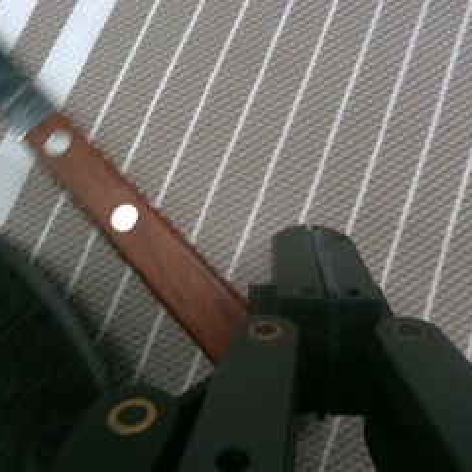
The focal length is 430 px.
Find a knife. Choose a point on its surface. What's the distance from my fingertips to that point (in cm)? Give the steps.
Where the fingertips would meet: at (302, 260), depth ≈ 11.2 cm
Knife: at (138, 244), depth ≈ 9.1 cm
Ahead = object depth − fingertip depth = 9.1 − 11.2 = -2.1 cm
Right of the fingertips ≈ -3.6 cm
Down from the fingertips ≈ -0.5 cm
Straight-line distance = √(ahead² + right² + down²) = √((-2.1)² + (-3.6)² + (-0.5)²) = 4.2 cm
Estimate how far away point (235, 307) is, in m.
0.084
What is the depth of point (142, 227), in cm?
9.6
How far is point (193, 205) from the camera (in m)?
0.115
